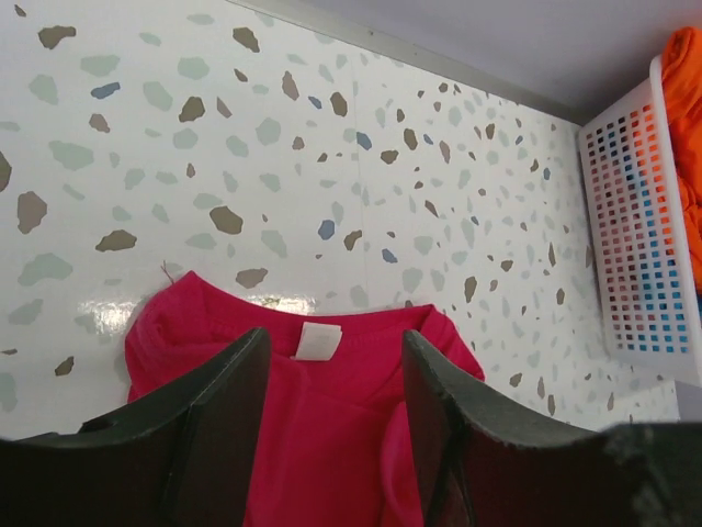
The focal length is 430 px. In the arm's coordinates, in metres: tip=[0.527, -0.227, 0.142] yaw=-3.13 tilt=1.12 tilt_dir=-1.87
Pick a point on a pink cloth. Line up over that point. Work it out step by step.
Pink cloth: pixel (332, 466)
Going straight down, the gripper lands at: (226, 342)
Error right in the picture ≈ 0.071 m
Error up in the picture ≈ -0.078 m
Picture right, in the arm's axes = (cos(yaw), sin(yaw)) = (cos(-3.13), sin(-3.13)) = (-1.000, -0.012)
Picture up, in the arm's axes = (-sin(yaw), cos(yaw)) = (0.012, -1.000)
Move = error right * picture right + error up * picture up = 0.071 * (-1.000, -0.012) + (-0.078) * (0.012, -1.000) = (-0.072, 0.077) m
Goal = tip + move = (0.527, -0.227) + (-0.072, 0.077) = (0.455, -0.150) m
Length of the move = sqrt((-0.072)^2 + 0.077^2) = 0.105 m
Already lined up (within 0.02 m)? 0.105 >= 0.02, so no
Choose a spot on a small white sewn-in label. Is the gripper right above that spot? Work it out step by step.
Small white sewn-in label: pixel (320, 339)
Going straight down, the gripper lands at: (226, 342)
Error right in the picture ≈ 0.053 m
Error up in the picture ≈ 0.002 m
Picture right, in the arm's axes = (cos(yaw), sin(yaw)) = (cos(-3.13), sin(-3.13)) = (-1.000, -0.012)
Picture up, in the arm's axes = (-sin(yaw), cos(yaw)) = (0.012, -1.000)
Move = error right * picture right + error up * picture up = 0.053 * (-1.000, -0.012) + 0.002 * (0.012, -1.000) = (-0.053, -0.003) m
Goal = tip + move = (0.527, -0.227) + (-0.053, -0.003) = (0.474, -0.230) m
Length of the move = sqrt((-0.053)^2 + (-0.003)^2) = 0.053 m
Lined up (within 0.02 m)? 0.053 >= 0.02, so no
